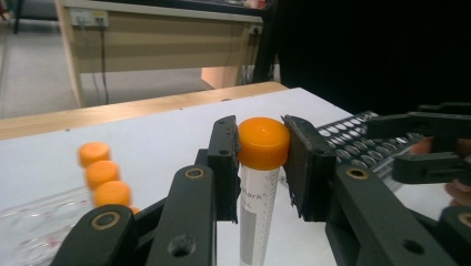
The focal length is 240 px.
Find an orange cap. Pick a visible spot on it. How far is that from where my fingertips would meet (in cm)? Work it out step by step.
Where the fingertips would meet: pixel (256, 137), depth: about 11.2 cm
Orange cap: pixel (263, 134), depth: about 9.4 cm
Ahead = object depth - fingertip depth = 9.4 - 11.2 = -1.8 cm
Right of the fingertips: about 0.1 cm
Down from the fingertips: about -0.1 cm
Distance = sqrt(ahead^2 + right^2 + down^2) = sqrt((-1.8)^2 + 0.1^2 + (-0.1)^2) = 1.8 cm
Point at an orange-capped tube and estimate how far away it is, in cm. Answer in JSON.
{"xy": [102, 171], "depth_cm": 15.9}
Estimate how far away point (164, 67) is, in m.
1.610
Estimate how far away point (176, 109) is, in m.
0.531
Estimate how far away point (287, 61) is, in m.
1.555
